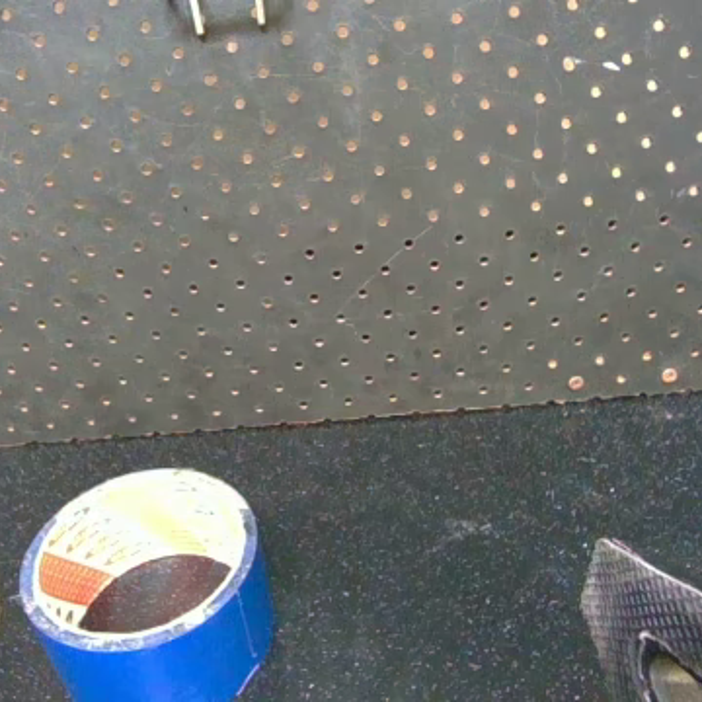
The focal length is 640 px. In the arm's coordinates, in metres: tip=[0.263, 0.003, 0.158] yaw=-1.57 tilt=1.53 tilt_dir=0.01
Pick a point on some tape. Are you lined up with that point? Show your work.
Tape: pixel (147, 584)
Where the gripper would land if it went straight down: below the image
Error right in the image ≈ -0.087 m
Error up in the image ≈ 0.124 m
Image right, in the arm's axes = (cos(yaw), sin(yaw)) = (cos(-1.57), sin(-1.57)) = (0.001, -1.000)
Image up, in the arm's axes = (-sin(yaw), cos(yaw)) = (1.000, 0.001)
Move = error right × image right + error up × image up = -0.087 × (0.001, -1.000) + 0.124 × (1.000, 0.001) = (0.124, 0.087) m
Target = tip + move = (0.263, 0.003) + (0.124, 0.087) = (0.387, 0.090) m
Distance to move = √(0.124² + 0.087²) = 0.151 m
Lined up (within 0.02 m)? 0.151 ≥ 0.02, so no
